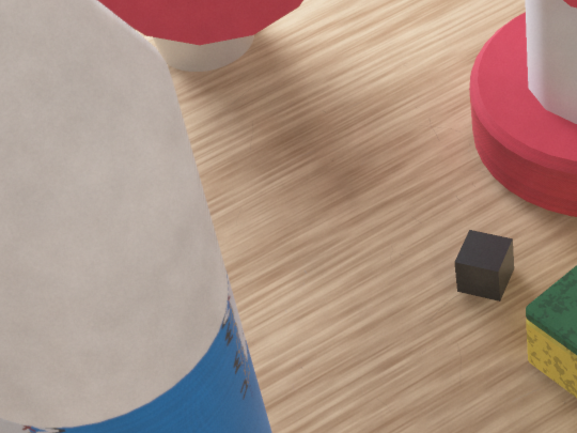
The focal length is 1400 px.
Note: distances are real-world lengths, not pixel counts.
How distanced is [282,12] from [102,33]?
0.20 m

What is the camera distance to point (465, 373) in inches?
22.68

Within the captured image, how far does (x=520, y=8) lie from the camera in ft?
2.40

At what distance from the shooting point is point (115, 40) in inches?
13.87

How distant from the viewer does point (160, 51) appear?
741 millimetres

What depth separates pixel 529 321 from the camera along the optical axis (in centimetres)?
55.4

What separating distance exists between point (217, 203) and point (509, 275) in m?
0.15

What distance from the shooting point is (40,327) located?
0.36m

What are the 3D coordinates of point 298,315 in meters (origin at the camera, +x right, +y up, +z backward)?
(0.004, -0.044, -0.611)

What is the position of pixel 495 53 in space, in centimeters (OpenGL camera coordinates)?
(9.7, 7.6, -65.7)

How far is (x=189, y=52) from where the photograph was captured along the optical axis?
2.383 ft

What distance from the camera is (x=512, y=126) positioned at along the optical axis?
622 mm
